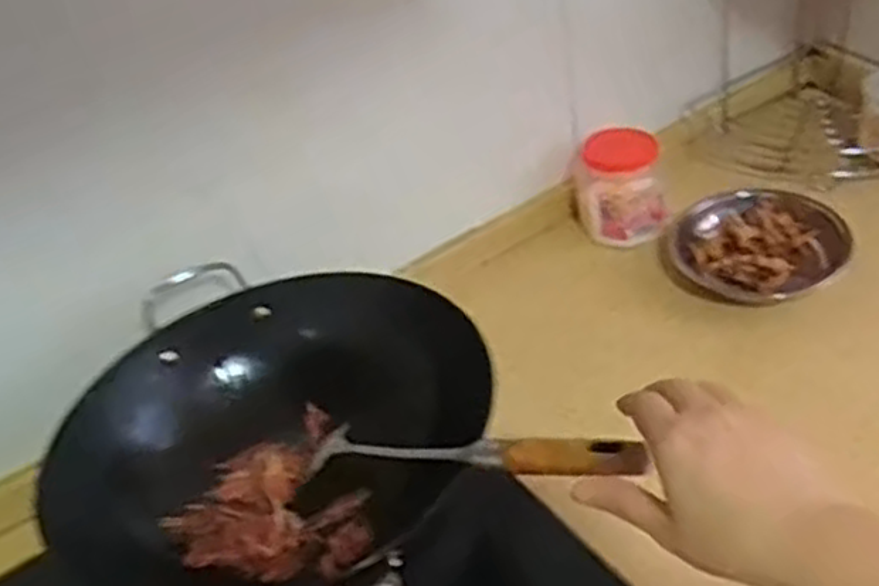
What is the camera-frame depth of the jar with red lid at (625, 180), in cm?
112.1
